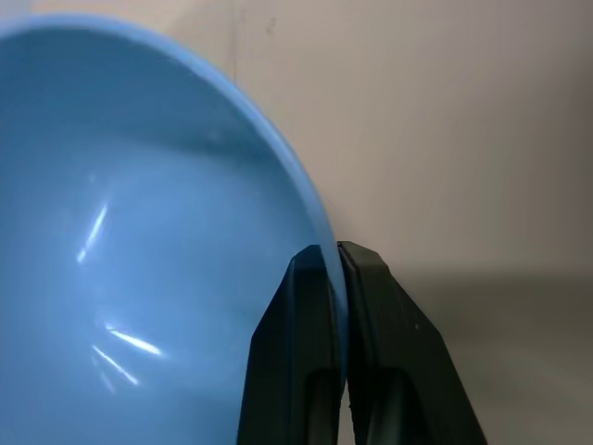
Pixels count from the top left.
point <54, 212> z-depth ... 13.0 centimetres
point <227, 219> z distance from camera ... 11.9 centimetres
closer one (point <96, 348>, point <243, 30>) ... point <96, 348>
camera depth of point <216, 234> ... 12.3 centimetres
camera range to point <126, 289> ... 14.1 centimetres
point <127, 248> depth from viewpoint ... 13.7 centimetres
